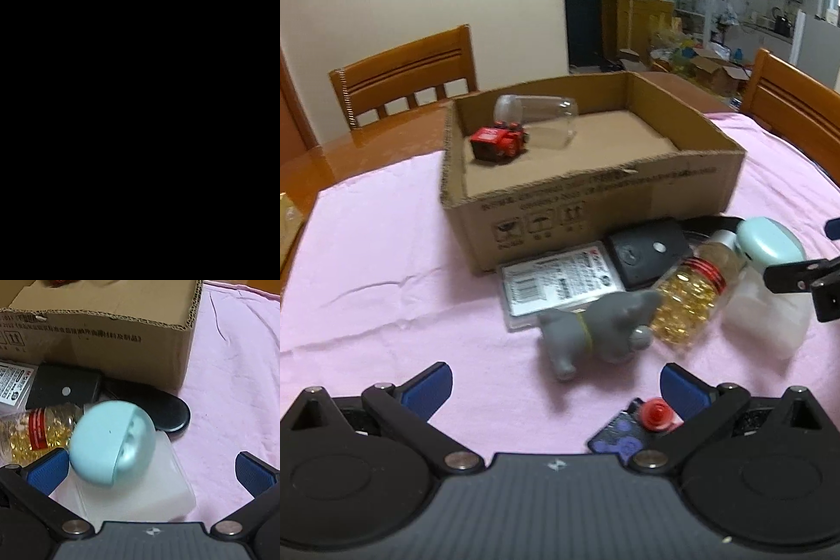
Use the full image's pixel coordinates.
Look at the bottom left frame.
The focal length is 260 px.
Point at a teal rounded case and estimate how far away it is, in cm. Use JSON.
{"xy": [110, 442], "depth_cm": 12.9}
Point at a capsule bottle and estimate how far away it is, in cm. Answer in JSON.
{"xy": [33, 432], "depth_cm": 16.2}
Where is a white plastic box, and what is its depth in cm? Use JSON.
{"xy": [134, 491], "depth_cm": 14.6}
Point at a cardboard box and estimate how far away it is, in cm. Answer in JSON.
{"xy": [78, 341], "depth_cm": 20.4}
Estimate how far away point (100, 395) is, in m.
0.225
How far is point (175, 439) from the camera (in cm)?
21.1
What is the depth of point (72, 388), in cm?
21.9
